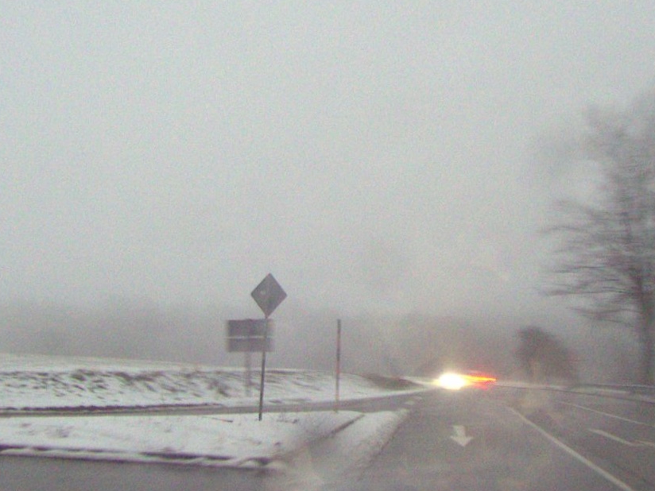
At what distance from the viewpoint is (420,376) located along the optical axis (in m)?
60.0

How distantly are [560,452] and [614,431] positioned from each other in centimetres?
450

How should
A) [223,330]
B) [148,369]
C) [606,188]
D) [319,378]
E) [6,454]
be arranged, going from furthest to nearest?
[319,378] → [606,188] → [223,330] → [148,369] → [6,454]

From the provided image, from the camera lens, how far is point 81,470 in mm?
10027

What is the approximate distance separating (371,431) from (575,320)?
48.3 metres

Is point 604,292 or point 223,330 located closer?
point 223,330

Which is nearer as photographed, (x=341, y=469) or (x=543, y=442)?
(x=341, y=469)

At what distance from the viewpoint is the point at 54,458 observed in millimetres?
10187

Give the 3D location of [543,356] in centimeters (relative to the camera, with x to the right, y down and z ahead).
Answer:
(1639, 817, 5962)

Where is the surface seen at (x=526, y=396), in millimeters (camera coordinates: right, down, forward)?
(15241, 11221, 59666)

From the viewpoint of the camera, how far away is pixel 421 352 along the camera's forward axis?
197 feet

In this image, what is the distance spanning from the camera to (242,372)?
37.3m

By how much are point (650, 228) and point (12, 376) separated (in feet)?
110

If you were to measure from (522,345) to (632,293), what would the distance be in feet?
59.6

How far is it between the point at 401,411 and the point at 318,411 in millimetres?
4533

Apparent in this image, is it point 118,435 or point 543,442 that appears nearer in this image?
point 118,435

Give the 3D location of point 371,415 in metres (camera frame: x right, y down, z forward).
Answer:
(1.01, 3.82, 17.94)

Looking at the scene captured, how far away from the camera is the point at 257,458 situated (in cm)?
996

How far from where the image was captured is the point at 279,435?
1165cm

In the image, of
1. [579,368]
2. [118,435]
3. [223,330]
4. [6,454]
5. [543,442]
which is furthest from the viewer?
[579,368]

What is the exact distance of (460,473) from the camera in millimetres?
9639

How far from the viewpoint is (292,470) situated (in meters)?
9.34

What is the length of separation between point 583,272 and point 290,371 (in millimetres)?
16497
